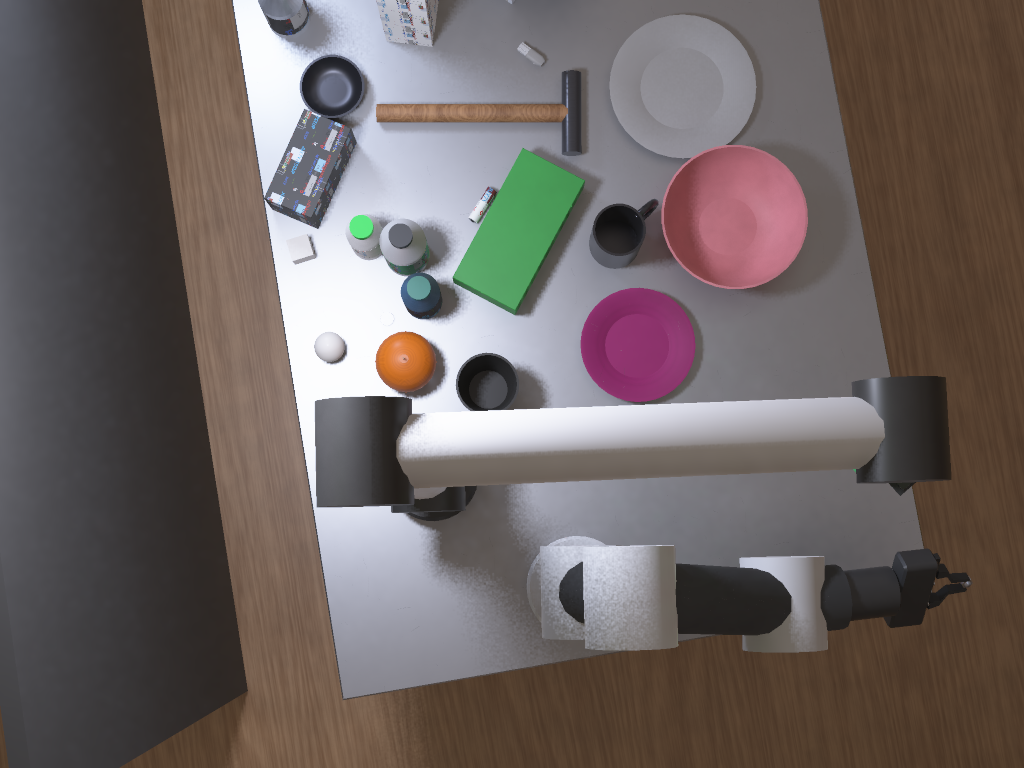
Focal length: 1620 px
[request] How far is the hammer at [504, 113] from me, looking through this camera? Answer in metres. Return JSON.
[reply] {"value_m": 2.16}
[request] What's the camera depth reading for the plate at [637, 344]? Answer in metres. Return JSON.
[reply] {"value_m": 2.15}
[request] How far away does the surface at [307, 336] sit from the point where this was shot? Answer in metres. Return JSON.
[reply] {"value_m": 2.15}
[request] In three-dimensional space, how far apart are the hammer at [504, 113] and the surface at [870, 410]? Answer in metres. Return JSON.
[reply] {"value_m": 0.81}
